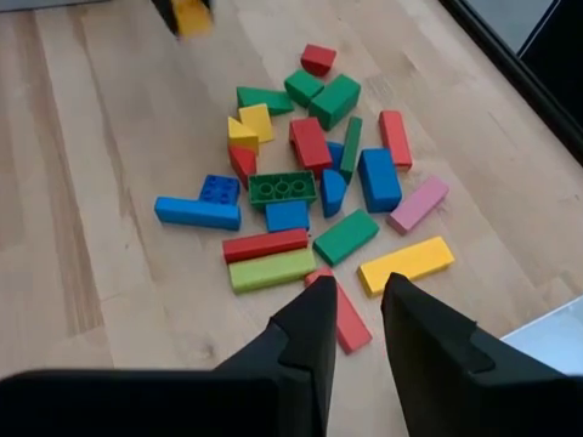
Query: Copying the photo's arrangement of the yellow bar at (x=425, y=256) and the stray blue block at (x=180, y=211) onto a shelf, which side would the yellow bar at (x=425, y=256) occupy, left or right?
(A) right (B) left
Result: A
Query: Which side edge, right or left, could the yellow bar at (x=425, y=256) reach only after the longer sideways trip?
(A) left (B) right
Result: A
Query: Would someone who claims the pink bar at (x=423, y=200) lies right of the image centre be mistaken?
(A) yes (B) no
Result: B
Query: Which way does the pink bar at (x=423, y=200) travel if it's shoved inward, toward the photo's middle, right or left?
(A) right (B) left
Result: B
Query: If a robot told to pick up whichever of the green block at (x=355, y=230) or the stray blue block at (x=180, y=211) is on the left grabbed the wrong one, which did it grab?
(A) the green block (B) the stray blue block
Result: A
